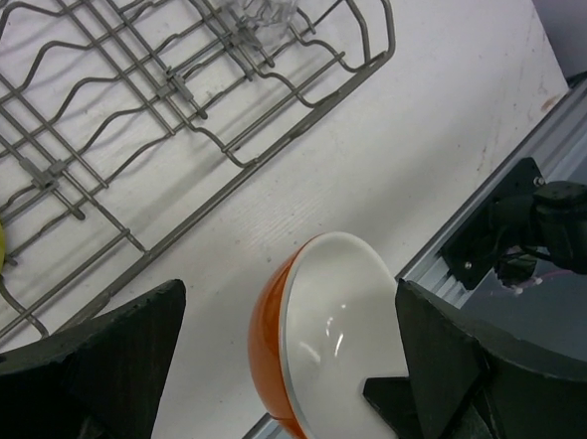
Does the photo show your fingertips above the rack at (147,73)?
no
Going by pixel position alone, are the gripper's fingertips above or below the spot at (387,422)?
above
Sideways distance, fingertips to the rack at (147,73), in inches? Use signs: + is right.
-4.8
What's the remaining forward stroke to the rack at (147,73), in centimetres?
23.6
